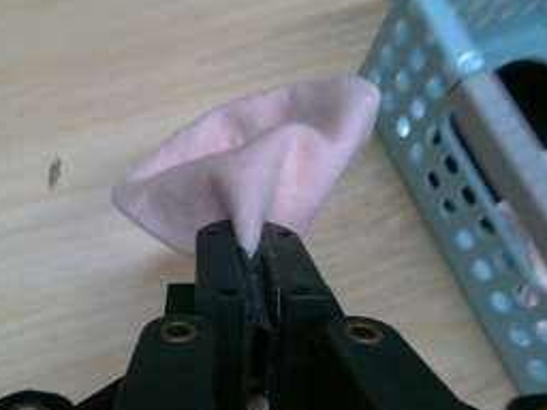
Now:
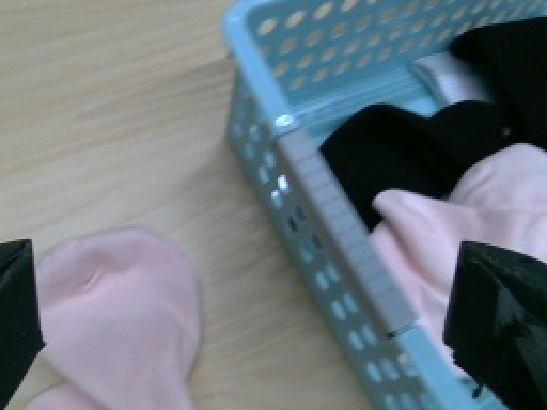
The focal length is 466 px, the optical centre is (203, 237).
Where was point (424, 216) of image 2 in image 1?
out of view
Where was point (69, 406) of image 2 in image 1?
hidden
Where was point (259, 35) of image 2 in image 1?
out of view
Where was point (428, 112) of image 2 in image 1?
out of view
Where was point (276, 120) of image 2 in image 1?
[459, 60]
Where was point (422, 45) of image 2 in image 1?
out of view
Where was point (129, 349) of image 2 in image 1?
hidden
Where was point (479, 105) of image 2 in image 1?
out of view
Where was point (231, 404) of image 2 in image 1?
hidden
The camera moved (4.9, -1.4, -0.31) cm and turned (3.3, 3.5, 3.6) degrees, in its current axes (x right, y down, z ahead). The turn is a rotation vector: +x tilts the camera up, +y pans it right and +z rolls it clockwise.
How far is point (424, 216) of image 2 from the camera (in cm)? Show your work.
Match in image 1: out of view, so can't triangulate
Estimated depth ≈ 23.0 cm
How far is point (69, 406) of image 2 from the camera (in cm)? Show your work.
Match in image 1: hidden, so can't triangulate
Estimated depth ≈ 20.8 cm
